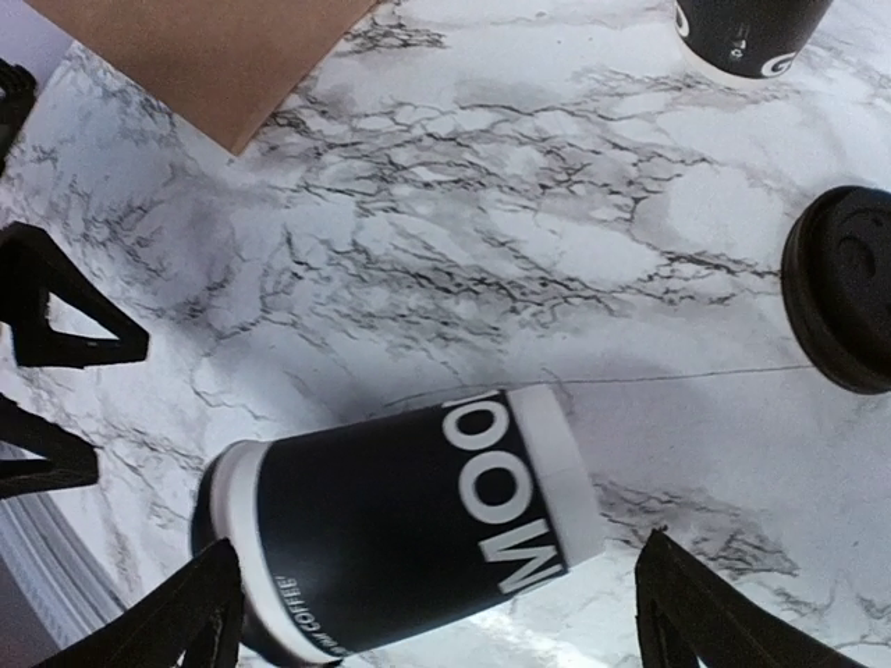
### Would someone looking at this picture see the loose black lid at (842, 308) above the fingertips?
Yes.

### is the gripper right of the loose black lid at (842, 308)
no

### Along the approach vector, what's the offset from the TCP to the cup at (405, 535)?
2.3 centimeters ahead.

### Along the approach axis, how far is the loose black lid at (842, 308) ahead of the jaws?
Looks like 6.0 centimeters.

